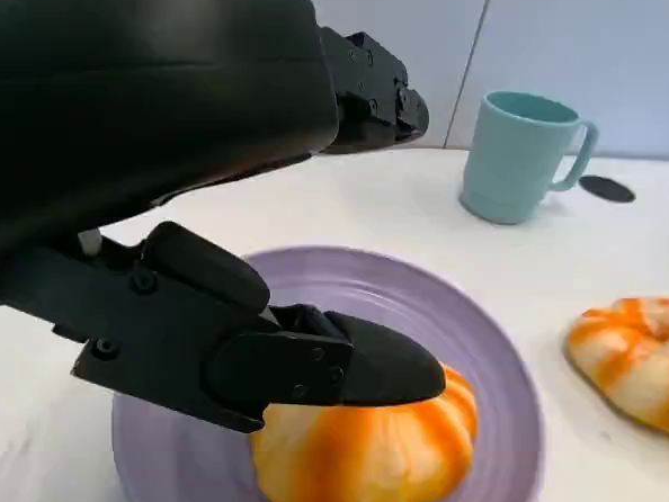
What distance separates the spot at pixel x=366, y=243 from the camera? ~33.9cm
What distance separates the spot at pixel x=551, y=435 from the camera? ~22.6cm
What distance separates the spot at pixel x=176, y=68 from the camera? ~5.9cm
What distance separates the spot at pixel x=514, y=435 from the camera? ~20.8cm
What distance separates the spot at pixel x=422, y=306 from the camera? ~27.2cm
